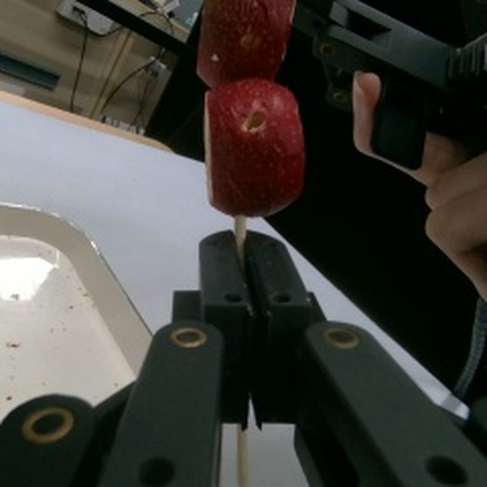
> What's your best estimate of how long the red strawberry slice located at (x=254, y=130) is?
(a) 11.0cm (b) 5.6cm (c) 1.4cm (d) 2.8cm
(d) 2.8cm
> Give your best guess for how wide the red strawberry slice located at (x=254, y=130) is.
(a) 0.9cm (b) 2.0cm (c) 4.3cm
(b) 2.0cm
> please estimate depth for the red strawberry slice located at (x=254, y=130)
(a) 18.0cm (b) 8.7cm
(b) 8.7cm
